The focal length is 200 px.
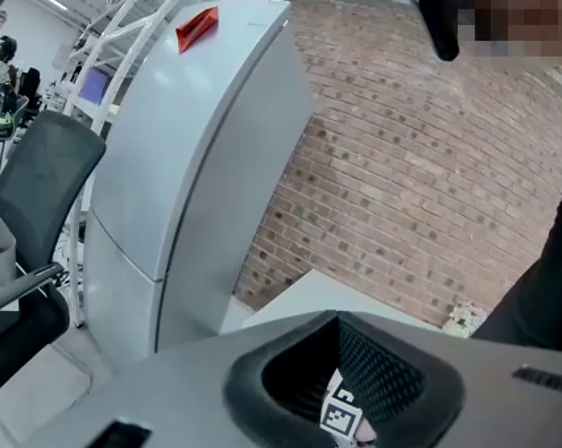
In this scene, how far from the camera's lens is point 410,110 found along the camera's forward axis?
758 millimetres

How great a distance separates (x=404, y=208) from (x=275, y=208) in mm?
651

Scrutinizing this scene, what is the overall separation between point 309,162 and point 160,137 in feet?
2.20

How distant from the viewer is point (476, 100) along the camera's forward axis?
601 mm

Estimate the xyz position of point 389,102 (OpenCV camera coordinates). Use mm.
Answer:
(520, -630, 799)

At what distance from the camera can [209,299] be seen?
90.1 cm

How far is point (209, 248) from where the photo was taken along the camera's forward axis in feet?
2.42

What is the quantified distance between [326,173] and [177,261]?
2.404 ft

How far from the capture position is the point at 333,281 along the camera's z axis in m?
0.91

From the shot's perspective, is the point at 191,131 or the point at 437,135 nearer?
the point at 191,131

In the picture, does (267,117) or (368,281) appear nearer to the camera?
(267,117)

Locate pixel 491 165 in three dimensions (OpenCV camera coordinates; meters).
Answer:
(1.005, -0.292, 0.599)

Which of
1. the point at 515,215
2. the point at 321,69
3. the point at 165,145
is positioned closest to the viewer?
the point at 165,145

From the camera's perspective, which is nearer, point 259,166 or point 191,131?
point 191,131

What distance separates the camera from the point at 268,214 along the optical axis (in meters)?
1.07

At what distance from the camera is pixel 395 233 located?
2.679ft

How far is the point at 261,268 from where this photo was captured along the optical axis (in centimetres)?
109.8

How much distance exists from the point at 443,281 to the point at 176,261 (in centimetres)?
110.3

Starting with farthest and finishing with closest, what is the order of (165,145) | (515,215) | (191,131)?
(515,215), (165,145), (191,131)

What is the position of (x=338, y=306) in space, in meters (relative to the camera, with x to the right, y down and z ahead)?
(0.204, 0.315, 0.698)

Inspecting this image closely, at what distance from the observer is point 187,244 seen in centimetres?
62.6

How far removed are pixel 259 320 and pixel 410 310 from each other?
0.76 meters

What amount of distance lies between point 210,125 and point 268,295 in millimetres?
892
